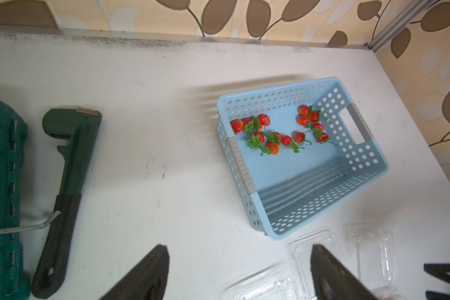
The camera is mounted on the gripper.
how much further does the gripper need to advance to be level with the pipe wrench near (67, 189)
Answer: About 4.8 in.
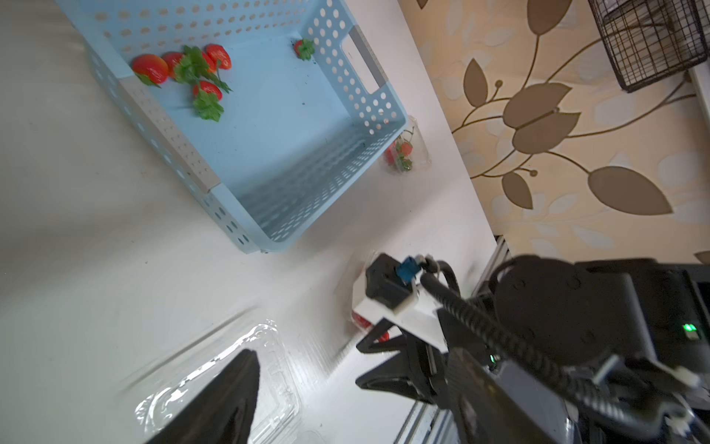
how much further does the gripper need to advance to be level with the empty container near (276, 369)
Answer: About 3.8 in.
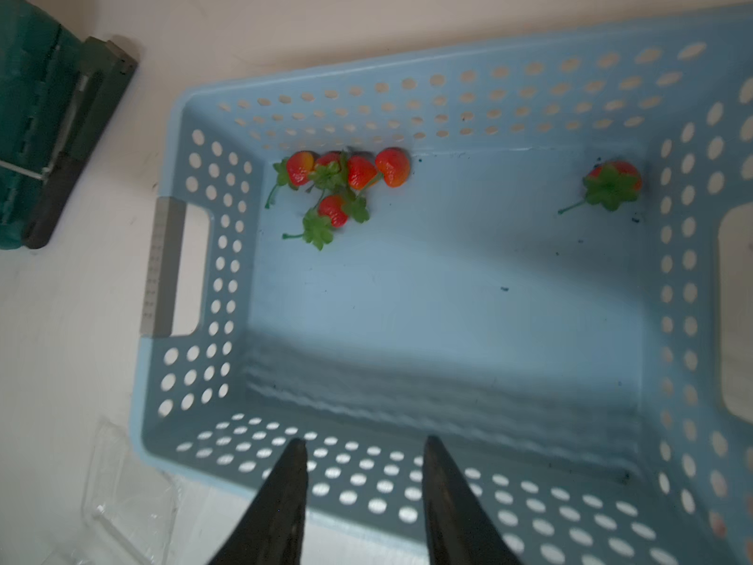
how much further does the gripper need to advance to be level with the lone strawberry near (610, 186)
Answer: About 5.0 in.
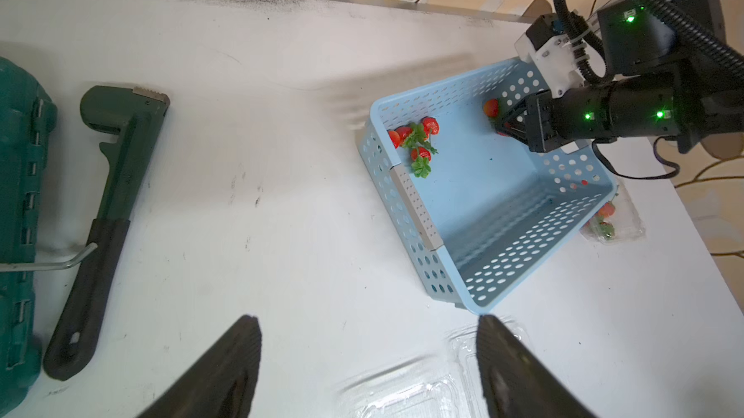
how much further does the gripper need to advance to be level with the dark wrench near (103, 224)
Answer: About 4.8 in.
